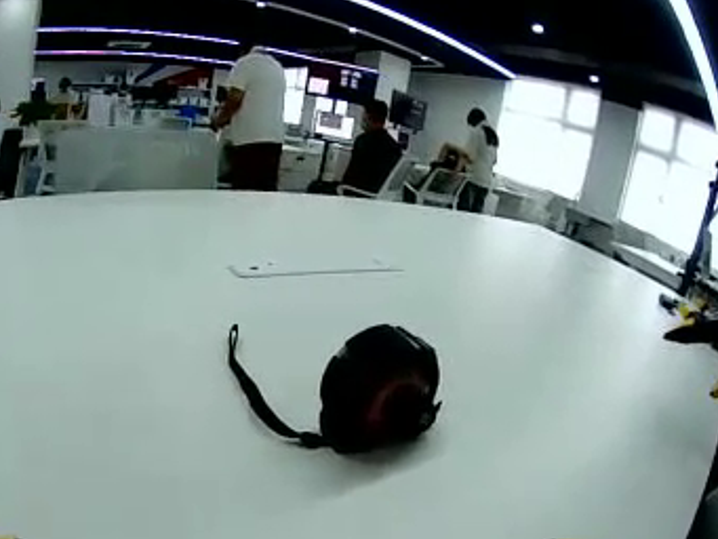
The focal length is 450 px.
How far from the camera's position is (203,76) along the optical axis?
20.494ft

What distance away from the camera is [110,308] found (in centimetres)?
42.2

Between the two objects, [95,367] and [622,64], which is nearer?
[95,367]

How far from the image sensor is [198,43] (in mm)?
6142

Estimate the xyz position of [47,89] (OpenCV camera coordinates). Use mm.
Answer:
(-4465, -2975, 5124)

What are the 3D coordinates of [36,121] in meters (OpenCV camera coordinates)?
(-2.254, -1.210, 2.507)

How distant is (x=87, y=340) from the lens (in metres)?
0.354

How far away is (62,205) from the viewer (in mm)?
808

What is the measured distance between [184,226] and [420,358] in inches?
24.10

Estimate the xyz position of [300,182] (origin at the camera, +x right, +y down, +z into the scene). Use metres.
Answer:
(-0.517, -0.800, 3.976)

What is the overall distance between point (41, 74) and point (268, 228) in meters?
6.807

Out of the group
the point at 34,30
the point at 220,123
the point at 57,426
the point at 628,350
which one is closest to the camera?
the point at 57,426

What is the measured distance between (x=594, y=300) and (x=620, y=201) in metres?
5.337

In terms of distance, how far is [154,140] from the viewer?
106.5 cm

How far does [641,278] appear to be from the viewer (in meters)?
1.681

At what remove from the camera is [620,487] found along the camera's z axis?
31.8cm

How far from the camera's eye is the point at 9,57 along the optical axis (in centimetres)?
374.5

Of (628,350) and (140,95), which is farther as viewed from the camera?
(140,95)

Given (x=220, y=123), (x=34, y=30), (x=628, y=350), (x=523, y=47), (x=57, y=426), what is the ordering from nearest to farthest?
(x=57, y=426)
(x=628, y=350)
(x=220, y=123)
(x=34, y=30)
(x=523, y=47)

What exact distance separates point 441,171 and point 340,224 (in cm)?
355.8

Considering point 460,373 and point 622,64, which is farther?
point 622,64

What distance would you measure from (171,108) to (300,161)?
9.830 feet

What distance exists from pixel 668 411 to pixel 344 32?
777.5 centimetres
